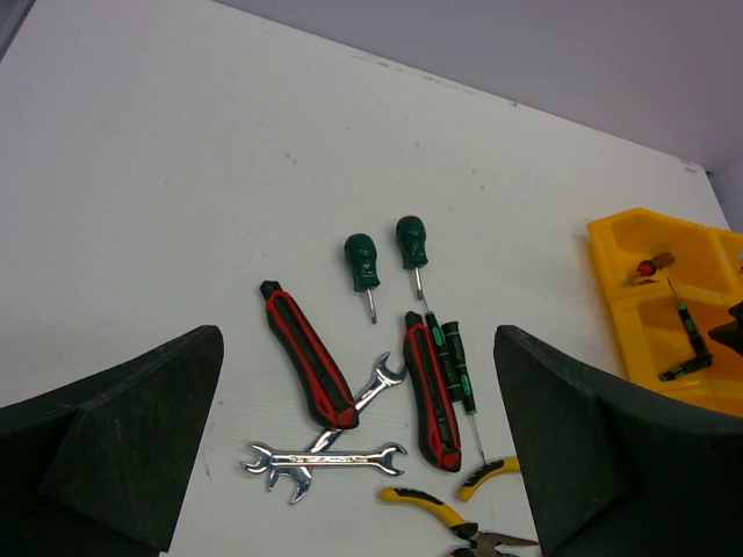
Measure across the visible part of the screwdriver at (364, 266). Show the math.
Physical size ≈ 8.0 cm
Opposite edges: (355, 235), (376, 308)
Size in the image = sqrt((376 - 355)^2 + (308 - 235)^2) = 76 px
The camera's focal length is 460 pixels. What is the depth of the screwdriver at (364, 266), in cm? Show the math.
Distance from the camera = focal length * physical size / size in the image = 460 * 8.0 / 76 = 48.4 cm
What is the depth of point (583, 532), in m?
0.09
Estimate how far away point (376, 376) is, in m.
0.44
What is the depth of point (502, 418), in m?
0.47
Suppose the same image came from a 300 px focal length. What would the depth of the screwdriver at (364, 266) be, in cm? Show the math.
Distance from the camera = focal length * physical size / size in the image = 300 * 8.0 / 76 = 31.6 cm
